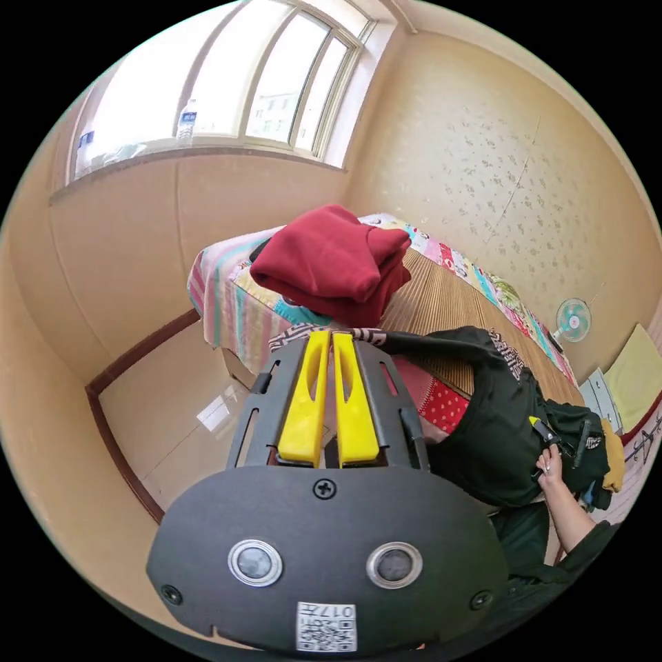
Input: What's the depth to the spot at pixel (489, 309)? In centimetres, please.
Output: ~95.4 centimetres.
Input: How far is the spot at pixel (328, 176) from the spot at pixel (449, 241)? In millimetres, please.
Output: ~1384 millimetres.
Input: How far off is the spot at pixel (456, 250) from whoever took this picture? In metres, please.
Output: ~1.698 metres.
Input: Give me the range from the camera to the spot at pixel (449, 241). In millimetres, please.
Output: ~1683 millimetres.
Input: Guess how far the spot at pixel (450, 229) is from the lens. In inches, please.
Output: ~63.4 inches.
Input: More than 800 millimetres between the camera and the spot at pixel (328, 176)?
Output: Yes.
